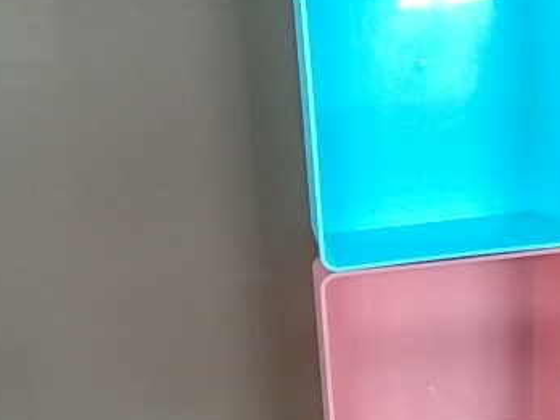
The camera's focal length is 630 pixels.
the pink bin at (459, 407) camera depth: 0.66 metres
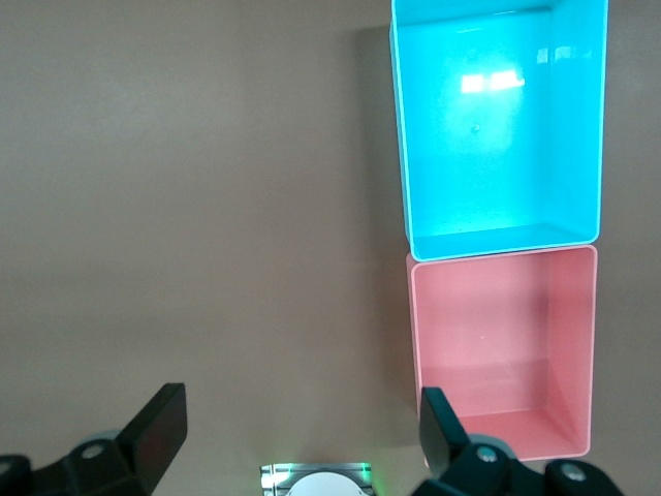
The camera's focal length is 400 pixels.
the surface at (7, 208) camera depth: 0.61 metres
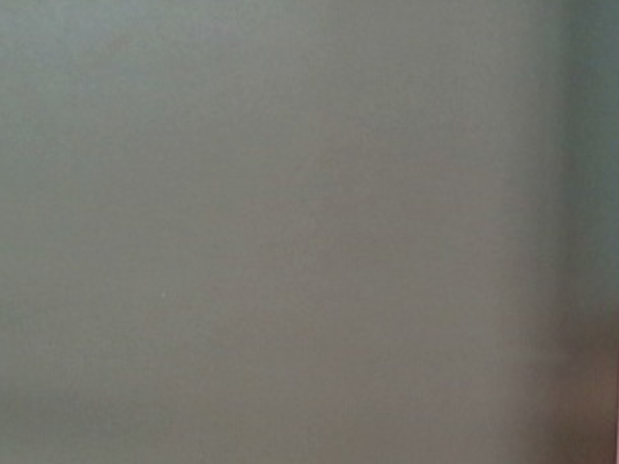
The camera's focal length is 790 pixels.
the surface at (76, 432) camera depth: 0.64 metres
